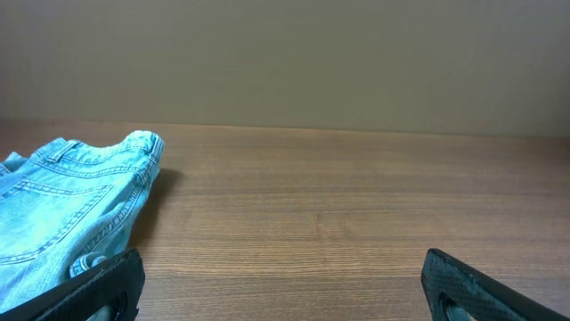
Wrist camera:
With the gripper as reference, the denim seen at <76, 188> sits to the left.
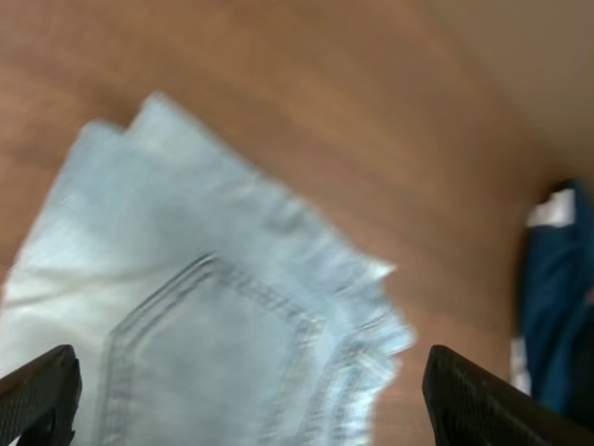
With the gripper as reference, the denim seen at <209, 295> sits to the left.
